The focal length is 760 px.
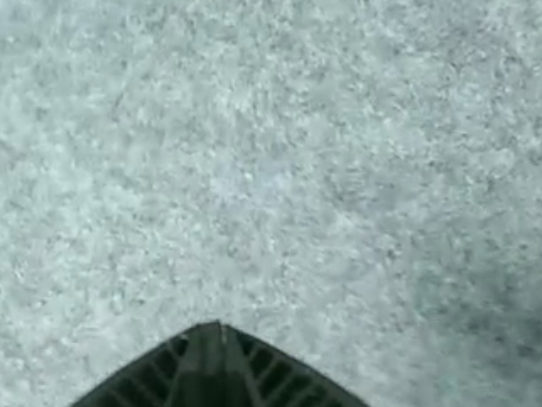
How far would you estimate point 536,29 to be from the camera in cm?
22.4

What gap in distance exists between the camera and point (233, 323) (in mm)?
225

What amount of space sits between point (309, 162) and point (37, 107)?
88 mm

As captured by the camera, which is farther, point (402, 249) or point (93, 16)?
point (93, 16)

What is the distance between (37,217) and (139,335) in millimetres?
49

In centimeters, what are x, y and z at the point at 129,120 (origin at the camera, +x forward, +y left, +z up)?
(23.7, 4.4, 2.6)

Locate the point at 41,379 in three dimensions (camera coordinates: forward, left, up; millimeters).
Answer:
(230, 70, -53)

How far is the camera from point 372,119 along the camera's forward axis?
0.227 metres

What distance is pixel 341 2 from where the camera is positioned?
0.764 ft

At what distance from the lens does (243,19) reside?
23.6 cm

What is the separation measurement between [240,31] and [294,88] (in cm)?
2.5

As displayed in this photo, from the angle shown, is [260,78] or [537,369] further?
[260,78]

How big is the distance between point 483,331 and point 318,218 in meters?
0.057

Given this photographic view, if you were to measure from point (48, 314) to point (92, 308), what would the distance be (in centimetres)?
1.4

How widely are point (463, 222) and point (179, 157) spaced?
87mm

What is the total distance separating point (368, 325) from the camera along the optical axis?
8.62 inches

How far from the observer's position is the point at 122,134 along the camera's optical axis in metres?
0.237

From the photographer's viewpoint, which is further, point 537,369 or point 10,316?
point 10,316

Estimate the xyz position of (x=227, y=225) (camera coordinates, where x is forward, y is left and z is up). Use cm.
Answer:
(22.8, 1.3, -0.7)

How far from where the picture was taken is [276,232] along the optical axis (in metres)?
0.226

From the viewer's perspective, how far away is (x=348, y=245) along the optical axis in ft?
0.730
